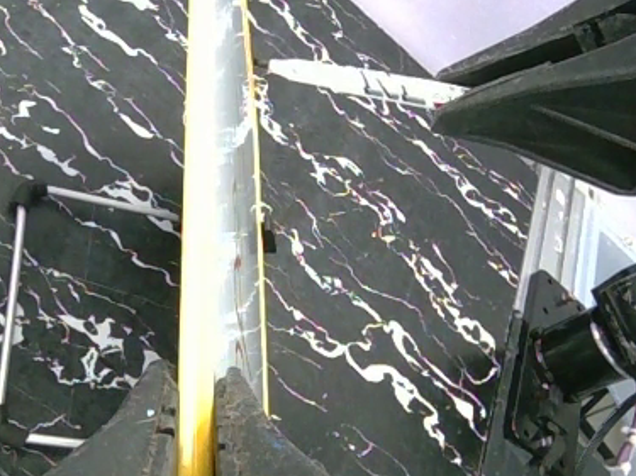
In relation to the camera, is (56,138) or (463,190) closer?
(56,138)

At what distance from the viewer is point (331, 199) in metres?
0.583

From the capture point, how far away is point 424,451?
0.509 meters

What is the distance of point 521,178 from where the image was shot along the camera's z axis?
0.801m

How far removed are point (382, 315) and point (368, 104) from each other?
223mm

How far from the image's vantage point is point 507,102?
0.281 metres

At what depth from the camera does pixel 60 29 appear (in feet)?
1.610

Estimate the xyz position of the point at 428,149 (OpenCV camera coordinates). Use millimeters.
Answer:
(99, -80, 710)

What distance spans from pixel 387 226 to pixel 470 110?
32.5 centimetres

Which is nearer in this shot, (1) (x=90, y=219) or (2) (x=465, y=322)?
(1) (x=90, y=219)

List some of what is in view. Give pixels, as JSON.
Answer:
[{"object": "wire stand", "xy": [12, 285]}]

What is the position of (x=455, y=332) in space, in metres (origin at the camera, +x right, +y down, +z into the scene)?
(0.106, 0.076, 0.597)

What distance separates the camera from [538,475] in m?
0.571

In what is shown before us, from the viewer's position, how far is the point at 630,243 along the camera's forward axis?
0.880 meters

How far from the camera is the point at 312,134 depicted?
23.97 inches

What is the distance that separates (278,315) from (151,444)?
39.5 cm

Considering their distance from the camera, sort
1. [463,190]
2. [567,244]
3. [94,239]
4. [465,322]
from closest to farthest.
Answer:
[94,239]
[465,322]
[463,190]
[567,244]

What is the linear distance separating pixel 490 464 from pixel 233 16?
1.474 ft
